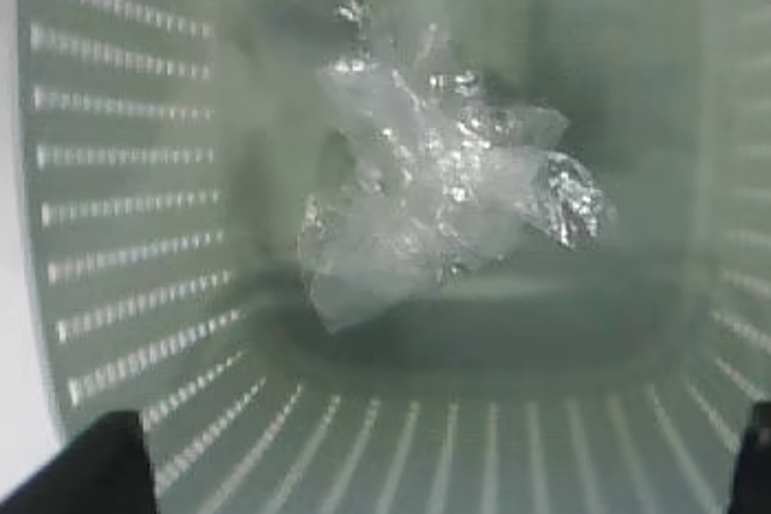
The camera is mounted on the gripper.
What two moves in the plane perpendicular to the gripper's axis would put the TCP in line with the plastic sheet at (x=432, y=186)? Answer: 0.2 centimeters to the right, then 3.6 centimeters down
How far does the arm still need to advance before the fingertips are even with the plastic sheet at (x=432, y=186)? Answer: 15.6 centimeters
